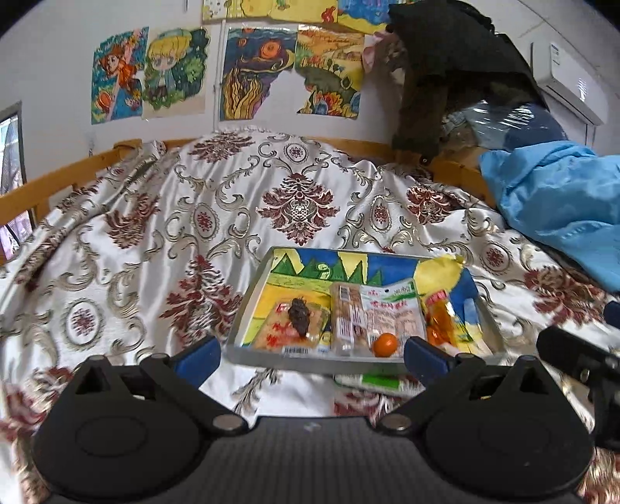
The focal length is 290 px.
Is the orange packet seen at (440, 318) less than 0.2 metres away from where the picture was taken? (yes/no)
no
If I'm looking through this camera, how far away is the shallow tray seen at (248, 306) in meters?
0.401
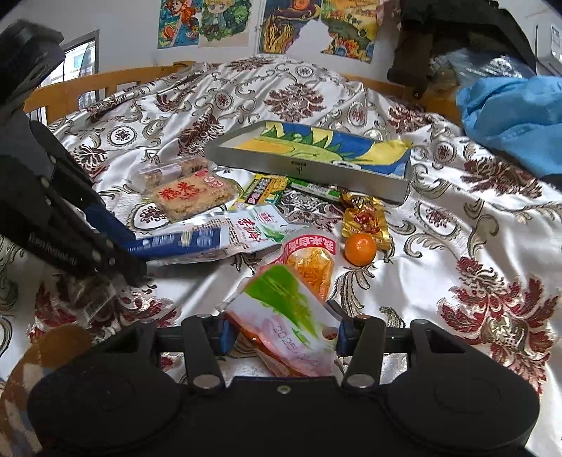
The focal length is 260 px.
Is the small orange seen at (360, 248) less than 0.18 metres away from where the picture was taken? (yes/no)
no
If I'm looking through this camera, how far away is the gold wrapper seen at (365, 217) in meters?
0.313
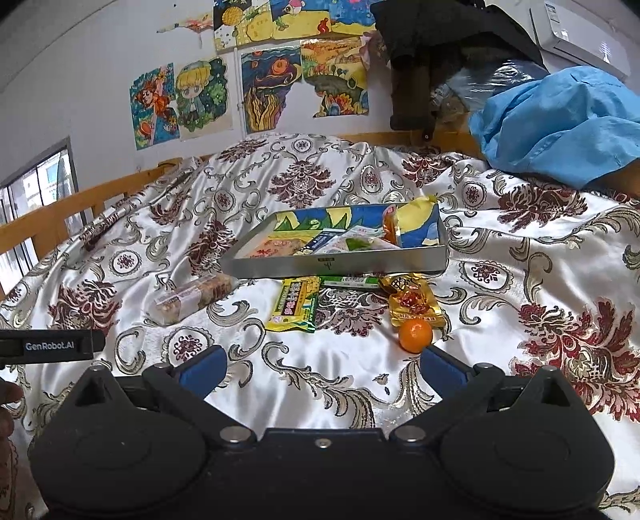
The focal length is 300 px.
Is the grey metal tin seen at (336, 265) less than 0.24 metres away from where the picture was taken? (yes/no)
no
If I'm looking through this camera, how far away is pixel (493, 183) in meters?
0.506
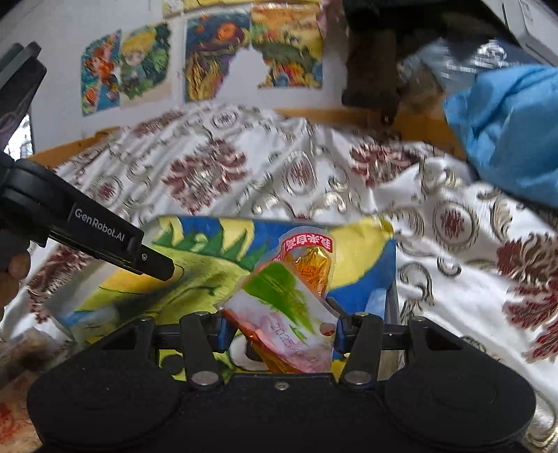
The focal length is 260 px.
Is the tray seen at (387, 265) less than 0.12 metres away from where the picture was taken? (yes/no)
no
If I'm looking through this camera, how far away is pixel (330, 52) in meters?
0.774
